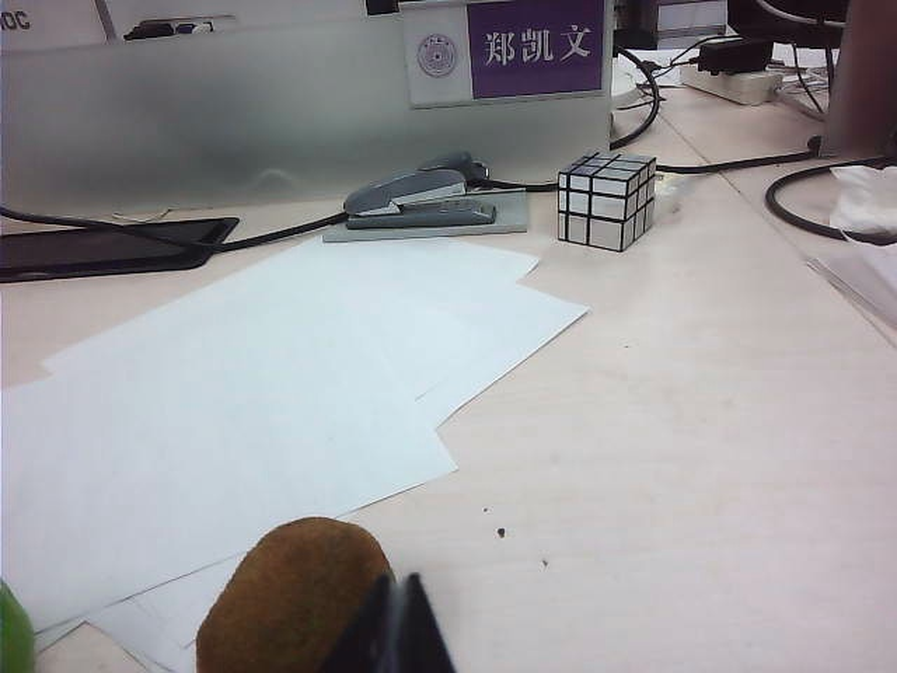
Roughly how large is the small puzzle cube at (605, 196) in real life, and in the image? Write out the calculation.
Actual size: about 7.5 cm
Opposite edges: (603, 247), (608, 153)
Size in pixels = sqrt((608 - 603)^2 + (247 - 153)^2) = 94 px
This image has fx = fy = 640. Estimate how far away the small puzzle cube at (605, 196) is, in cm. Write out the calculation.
Depth = focal length * actual size / size in pixels = 640 * 7.5 / 94 = 51.1 cm
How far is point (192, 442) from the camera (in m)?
0.345
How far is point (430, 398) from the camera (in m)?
0.359
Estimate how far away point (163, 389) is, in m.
0.392
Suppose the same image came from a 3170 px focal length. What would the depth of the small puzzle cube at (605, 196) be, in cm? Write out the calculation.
Depth = focal length * actual size / size in pixels = 3170 * 7.5 / 94 = 252.9 cm
